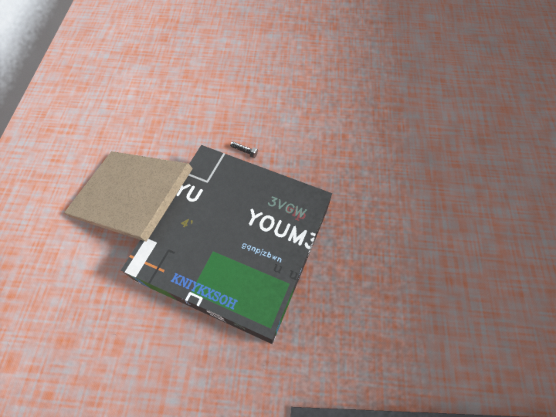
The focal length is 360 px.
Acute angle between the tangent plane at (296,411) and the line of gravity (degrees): 89
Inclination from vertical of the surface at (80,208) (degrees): 69
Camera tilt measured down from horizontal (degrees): 64
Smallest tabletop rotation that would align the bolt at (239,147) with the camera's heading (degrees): 66
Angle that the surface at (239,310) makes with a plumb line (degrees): 90
